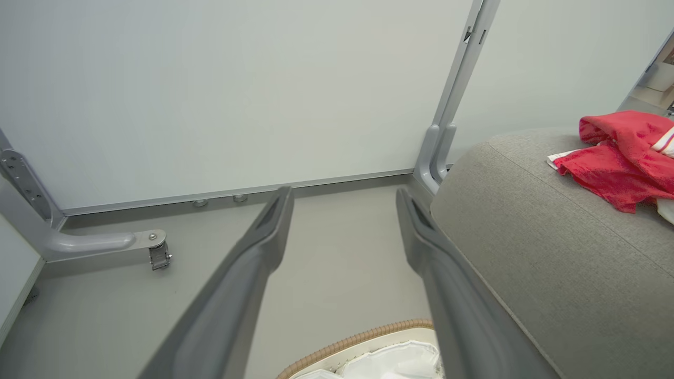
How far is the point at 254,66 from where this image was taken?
1.752 ft

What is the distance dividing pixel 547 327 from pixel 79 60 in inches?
35.01

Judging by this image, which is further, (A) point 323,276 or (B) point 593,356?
(A) point 323,276

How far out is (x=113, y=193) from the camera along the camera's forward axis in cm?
55.5

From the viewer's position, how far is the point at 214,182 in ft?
2.10

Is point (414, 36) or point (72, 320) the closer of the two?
point (72, 320)

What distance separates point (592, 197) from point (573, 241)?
7.7 centimetres

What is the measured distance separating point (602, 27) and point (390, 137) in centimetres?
80.0

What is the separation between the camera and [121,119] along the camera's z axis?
491 millimetres

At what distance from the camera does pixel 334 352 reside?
1.125ft

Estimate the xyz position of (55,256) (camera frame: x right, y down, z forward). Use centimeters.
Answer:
(-50.4, 12.9, 43.0)

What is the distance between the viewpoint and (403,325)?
0.38 metres

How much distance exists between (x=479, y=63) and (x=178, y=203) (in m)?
0.90

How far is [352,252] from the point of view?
636 millimetres

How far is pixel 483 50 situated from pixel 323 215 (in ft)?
2.05

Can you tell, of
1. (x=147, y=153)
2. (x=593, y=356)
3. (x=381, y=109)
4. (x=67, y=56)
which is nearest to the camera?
(x=593, y=356)

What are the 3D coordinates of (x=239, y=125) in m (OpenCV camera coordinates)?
(-0.224, -0.134, 0.589)

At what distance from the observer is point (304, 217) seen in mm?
691

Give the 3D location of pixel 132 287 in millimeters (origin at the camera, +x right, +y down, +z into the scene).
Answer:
(-393, 198, 479)

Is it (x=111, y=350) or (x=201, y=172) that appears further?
(x=201, y=172)

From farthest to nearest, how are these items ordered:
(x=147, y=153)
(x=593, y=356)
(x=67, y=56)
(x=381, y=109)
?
(x=381, y=109), (x=147, y=153), (x=67, y=56), (x=593, y=356)

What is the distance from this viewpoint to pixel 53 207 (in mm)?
500

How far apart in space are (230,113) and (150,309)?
414 mm
